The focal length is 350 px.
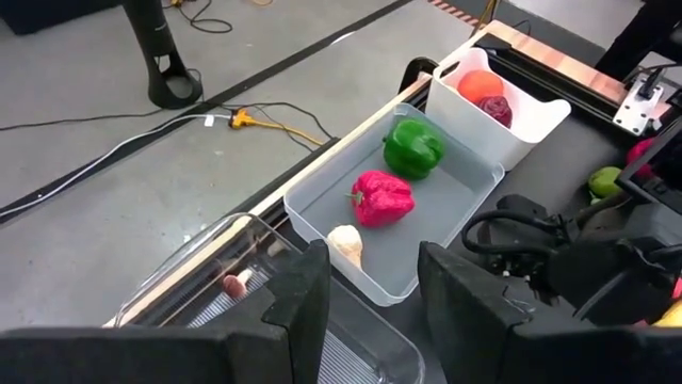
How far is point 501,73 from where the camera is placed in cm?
70.3

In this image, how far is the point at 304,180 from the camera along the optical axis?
0.439 meters

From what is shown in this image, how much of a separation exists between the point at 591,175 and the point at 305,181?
1.514 feet

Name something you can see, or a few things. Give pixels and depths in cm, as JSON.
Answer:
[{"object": "garlic", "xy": [346, 244], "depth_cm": 42.2}, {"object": "green pepper", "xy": [415, 147], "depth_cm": 47.7}, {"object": "red pepper", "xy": [383, 197], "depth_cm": 43.5}]

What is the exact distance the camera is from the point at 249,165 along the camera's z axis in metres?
1.571

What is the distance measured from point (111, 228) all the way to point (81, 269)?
17.5cm

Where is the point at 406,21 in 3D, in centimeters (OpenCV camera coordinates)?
(43.2, -119.8, 237.2)

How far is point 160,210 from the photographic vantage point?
140.7cm

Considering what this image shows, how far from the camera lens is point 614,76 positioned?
0.865 meters

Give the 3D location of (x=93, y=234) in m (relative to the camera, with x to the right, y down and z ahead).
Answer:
(-0.972, 0.150, 1.325)

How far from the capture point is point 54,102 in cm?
167.1

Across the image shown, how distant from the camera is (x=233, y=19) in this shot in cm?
220.6

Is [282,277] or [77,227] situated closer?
[282,277]

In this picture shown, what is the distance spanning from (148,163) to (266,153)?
0.521m

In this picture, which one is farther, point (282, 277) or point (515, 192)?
point (515, 192)

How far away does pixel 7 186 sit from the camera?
55.28 inches

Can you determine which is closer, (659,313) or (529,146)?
(659,313)

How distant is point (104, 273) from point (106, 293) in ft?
0.265
